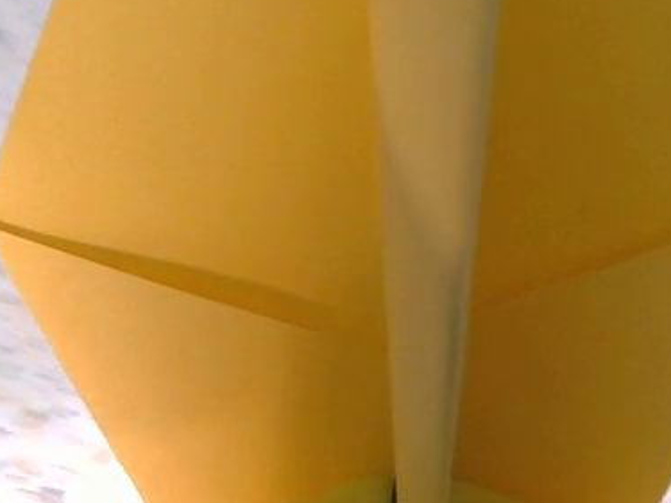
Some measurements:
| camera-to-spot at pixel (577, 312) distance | 8cm. |
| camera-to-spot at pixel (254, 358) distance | 9cm. |
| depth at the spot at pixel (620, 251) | 8cm. |
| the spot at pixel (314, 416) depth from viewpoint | 9cm. |
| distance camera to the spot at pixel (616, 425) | 9cm. |
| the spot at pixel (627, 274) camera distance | 8cm. |
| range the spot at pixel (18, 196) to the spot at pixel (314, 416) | 5cm. |
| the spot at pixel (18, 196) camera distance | 9cm. |
